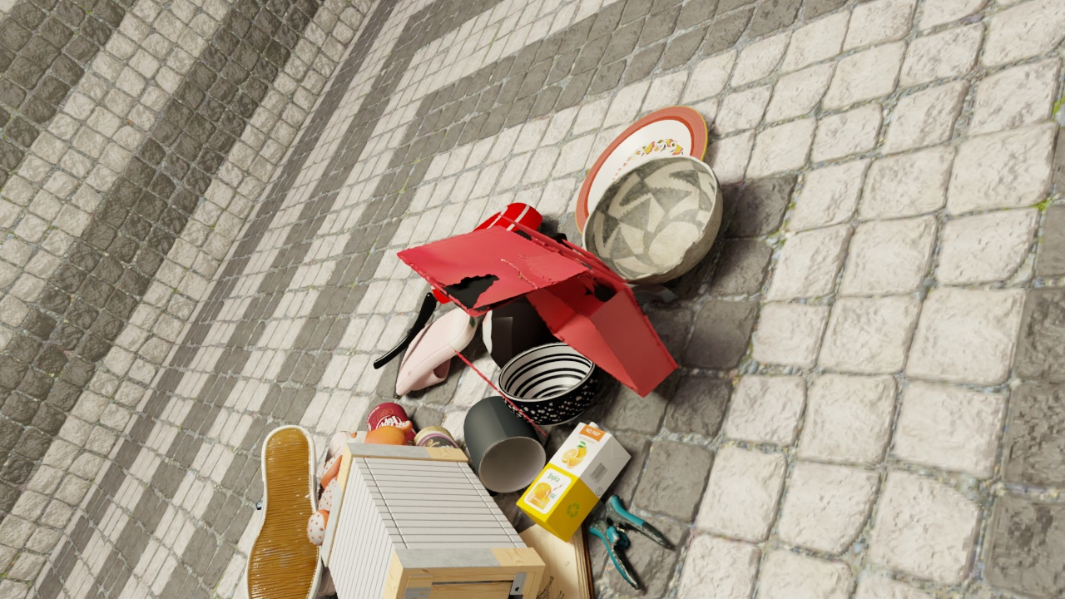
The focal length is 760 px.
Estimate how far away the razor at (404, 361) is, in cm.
130.6
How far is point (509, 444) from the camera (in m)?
0.90
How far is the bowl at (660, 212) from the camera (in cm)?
92.3
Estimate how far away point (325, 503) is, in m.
1.12
